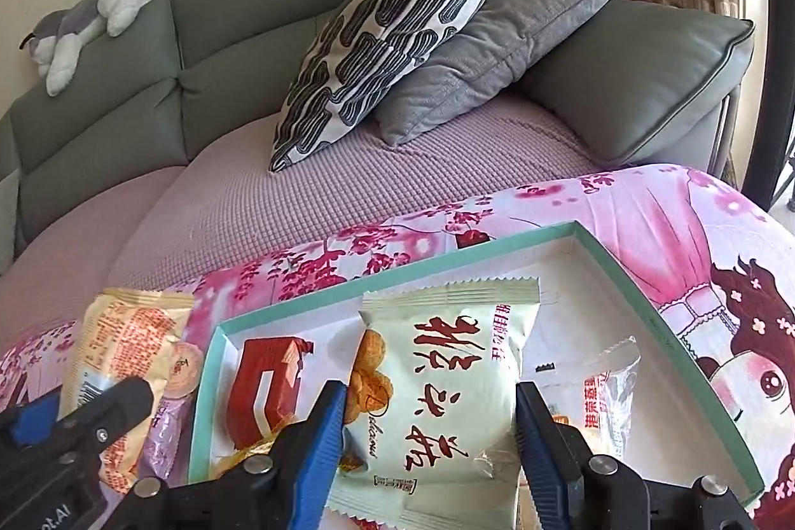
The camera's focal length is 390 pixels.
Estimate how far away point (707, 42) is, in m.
0.313
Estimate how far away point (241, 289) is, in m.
0.337
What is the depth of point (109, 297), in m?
0.133
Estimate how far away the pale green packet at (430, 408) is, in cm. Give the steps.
True span ~ 4.9 cm
Edge pixels: (347, 399), (514, 418)
Span in pixels = sqrt((514 - 347)**2 + (418 - 399)**2) = 168 px
Depth = focal length * true span / span in pixels = 390 * 4.9 / 168 = 11.4 cm
